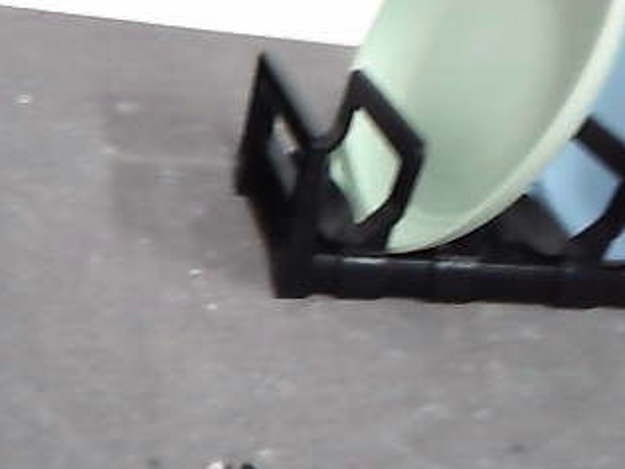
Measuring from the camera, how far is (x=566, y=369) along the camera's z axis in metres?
0.415

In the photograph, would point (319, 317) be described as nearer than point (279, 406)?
No

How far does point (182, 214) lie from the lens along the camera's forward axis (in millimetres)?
476

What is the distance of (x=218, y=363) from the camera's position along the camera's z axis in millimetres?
364

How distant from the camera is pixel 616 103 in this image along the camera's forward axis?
536 millimetres

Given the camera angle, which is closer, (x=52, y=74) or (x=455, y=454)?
(x=455, y=454)

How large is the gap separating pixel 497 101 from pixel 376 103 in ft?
0.193

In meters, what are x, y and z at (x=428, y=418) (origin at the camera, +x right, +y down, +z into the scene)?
(0.046, 0.074, 0.360)

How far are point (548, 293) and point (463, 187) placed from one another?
0.250 ft

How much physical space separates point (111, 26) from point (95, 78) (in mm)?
121

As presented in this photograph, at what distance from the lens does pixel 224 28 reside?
0.790 meters

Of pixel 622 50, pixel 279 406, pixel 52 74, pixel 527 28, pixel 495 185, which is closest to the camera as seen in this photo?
pixel 279 406

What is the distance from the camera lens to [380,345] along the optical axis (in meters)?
0.402

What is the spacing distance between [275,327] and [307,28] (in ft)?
1.548

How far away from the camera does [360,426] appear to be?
13.68 inches

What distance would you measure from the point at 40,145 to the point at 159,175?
72mm

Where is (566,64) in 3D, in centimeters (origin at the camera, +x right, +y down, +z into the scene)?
(11.0, -7.4, 41.5)

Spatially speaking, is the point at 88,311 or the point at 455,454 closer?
the point at 455,454

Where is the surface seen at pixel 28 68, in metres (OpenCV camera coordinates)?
(-0.195, -0.114, 0.616)

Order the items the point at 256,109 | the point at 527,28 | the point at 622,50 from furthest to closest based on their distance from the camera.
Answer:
the point at 622,50 > the point at 256,109 > the point at 527,28

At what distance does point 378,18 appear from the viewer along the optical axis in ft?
1.754

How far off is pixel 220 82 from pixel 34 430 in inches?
15.98

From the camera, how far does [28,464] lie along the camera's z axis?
29.0 centimetres
